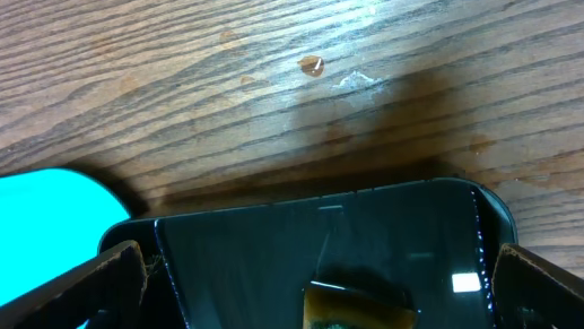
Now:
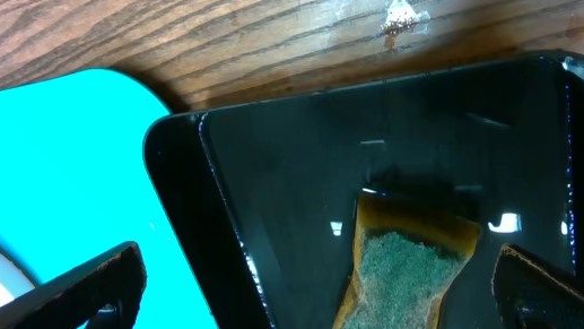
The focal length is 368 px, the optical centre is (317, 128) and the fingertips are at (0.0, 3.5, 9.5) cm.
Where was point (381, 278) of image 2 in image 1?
out of view
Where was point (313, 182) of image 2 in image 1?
[264, 275]
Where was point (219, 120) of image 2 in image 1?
[175, 223]
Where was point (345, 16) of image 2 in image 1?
[290, 128]
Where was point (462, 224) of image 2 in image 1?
[399, 314]
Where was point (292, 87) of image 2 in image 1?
[243, 188]
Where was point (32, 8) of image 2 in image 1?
out of view
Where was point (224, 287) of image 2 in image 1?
out of view
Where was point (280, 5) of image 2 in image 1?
[234, 116]
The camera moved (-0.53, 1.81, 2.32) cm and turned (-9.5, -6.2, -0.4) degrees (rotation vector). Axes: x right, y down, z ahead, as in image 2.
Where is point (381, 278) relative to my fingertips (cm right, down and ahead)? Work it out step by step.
Match in image 1: out of view, so can't triangulate
Depth ~ 16.5 cm
Right of the camera = (x - centre x) * depth / focal length = (381 - 317) * 16.5 / 368 = 2.9 cm
Down from the camera = (y - centre y) * depth / focal length = (278 - 128) * 16.5 / 368 = 6.7 cm
From the fingertips = (right, down, depth) - fingertips = (2.9, 6.7, 16.5) - (0.0, 3.5, 9.5) = (2.9, 3.2, 7.0) cm
Would closing now pinch that exact spot? no
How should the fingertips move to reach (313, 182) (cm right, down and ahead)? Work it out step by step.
Match in image 1: (264, 275)
Lens distortion: small
Without the rotation = (264, 275) rotated by (9.5, 6.2, 0.4) degrees = (305, 207)
Disparity in y = 207 - 182 = 25 px
Pixels from centre = 207 - 128 = 79 px
Depth = (focal length * move down - pixels from centre * move ahead) / disparity = (368 * 1.81 - 79 * 2.32) / 25 = (666.08 - 183.28) / 25 = 482.8 / 25 = 19.3 cm
Right of the camera = (x - centre x) * depth / focal length = (313 - 317) * 19.3 / 368 = -0.2 cm
Down from the camera = (y - centre y) * depth / focal length = (182 - 128) * 19.3 / 368 = 2.8 cm
From the fingertips = (right, down, depth) - fingertips = (-0.2, 2.8, 19.3) - (0.0, 3.5, 9.5) = (-0.2, -0.7, 9.8) cm
Would closing now pinch that exact spot? no
